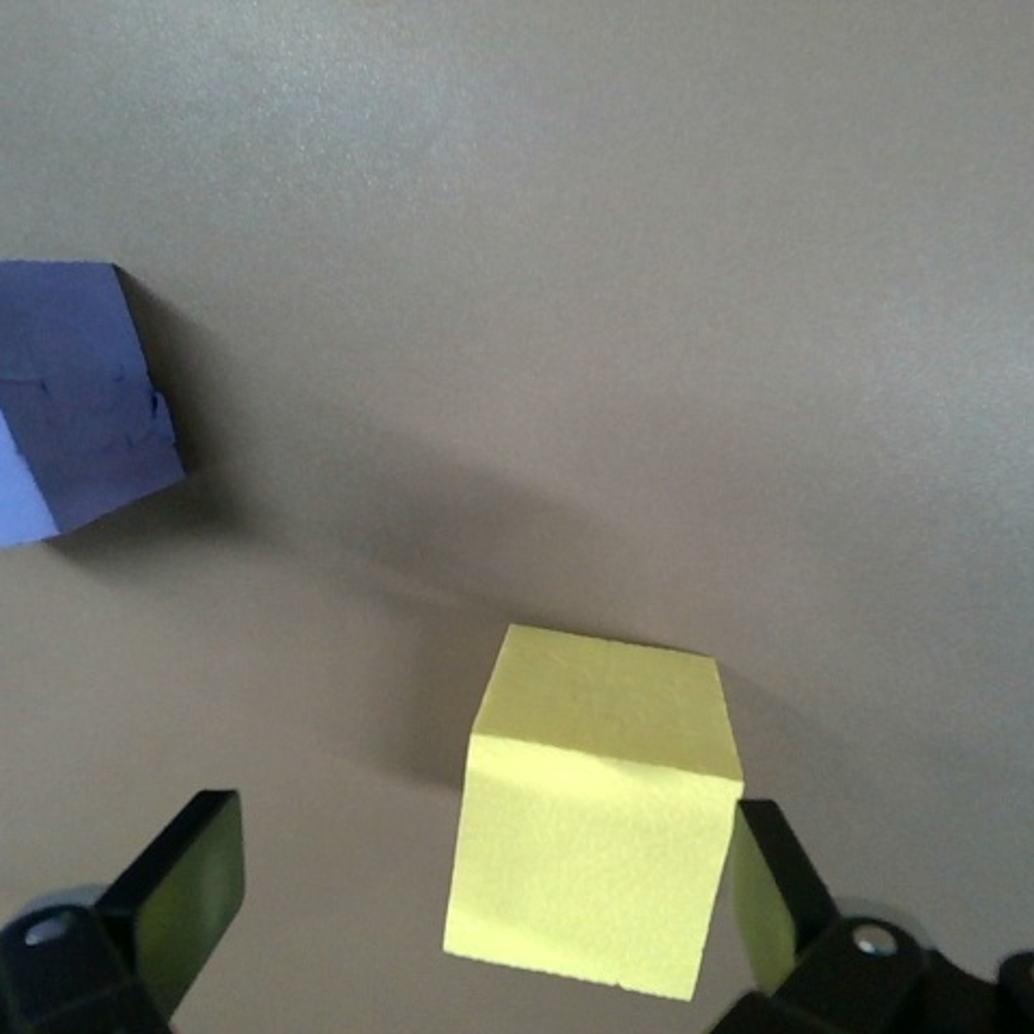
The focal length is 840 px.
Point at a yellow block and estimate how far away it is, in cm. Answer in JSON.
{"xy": [604, 787], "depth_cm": 18.1}
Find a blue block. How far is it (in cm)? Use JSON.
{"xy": [5, 410], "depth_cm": 18.0}
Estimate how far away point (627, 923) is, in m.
0.190
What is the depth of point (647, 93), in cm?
20.2
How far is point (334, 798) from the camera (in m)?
0.264
